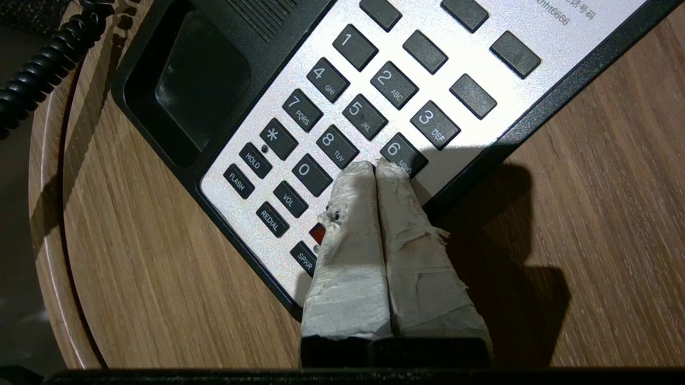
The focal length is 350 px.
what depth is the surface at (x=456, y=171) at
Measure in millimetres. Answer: 121 mm
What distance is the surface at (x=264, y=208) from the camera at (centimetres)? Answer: 14.7 cm
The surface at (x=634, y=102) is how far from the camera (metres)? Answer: 0.137 m
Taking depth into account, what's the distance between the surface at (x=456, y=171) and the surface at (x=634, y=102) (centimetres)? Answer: 8.5 cm
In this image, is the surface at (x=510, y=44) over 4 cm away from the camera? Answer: Yes
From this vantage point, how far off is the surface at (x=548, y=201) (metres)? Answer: 0.146 m
